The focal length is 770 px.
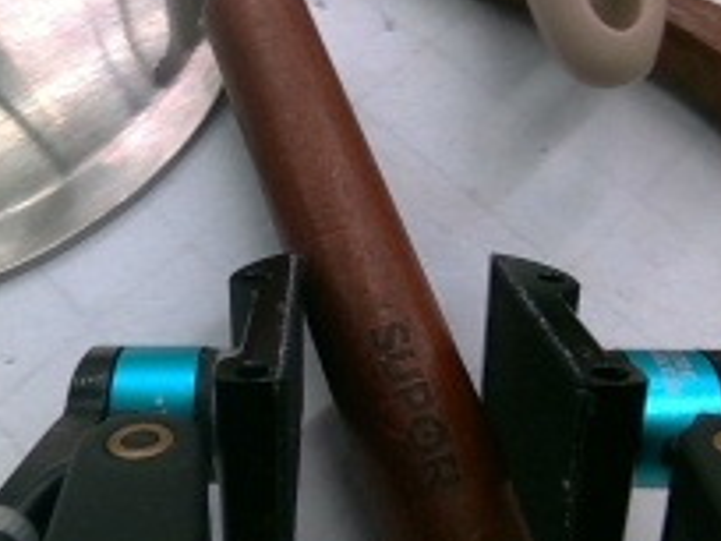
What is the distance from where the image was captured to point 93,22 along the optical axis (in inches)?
5.57

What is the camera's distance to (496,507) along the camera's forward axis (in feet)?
0.264

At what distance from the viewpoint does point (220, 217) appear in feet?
0.420

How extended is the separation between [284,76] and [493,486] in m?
0.057

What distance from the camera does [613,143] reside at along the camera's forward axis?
0.452ft

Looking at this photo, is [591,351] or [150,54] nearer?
[591,351]

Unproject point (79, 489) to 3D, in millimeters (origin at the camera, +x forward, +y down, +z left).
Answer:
(60, 18, 23)

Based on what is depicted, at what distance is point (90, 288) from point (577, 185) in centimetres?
8.3

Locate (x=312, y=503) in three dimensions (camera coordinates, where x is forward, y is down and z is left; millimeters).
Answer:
(108, 33, 7)

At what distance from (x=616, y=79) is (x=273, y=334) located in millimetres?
68

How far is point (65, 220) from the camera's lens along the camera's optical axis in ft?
0.406

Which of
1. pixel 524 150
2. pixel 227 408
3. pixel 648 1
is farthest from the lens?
pixel 524 150

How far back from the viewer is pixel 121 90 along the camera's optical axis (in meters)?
0.135

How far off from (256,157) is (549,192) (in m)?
0.056

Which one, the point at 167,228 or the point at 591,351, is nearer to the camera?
the point at 591,351

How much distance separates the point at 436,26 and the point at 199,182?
55mm

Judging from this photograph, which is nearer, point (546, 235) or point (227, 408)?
point (227, 408)

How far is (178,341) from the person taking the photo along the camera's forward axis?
118 mm

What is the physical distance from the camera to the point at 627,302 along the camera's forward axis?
124 mm

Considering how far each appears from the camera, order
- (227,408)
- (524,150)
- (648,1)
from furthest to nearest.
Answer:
(524,150)
(648,1)
(227,408)

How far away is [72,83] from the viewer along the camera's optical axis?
0.445ft

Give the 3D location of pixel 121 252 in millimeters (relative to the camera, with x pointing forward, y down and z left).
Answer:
(124, -3, 39)
